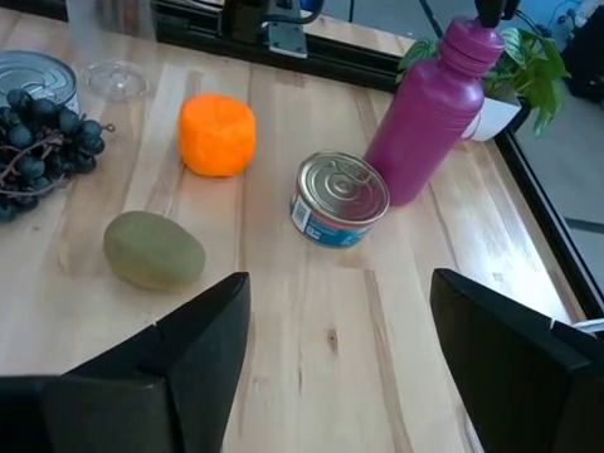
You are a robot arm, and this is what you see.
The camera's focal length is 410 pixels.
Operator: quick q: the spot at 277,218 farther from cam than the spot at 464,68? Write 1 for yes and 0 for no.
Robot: 1
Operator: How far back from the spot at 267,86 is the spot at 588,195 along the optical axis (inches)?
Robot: 65.0 in
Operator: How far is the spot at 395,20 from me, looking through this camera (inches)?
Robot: 114.1 in
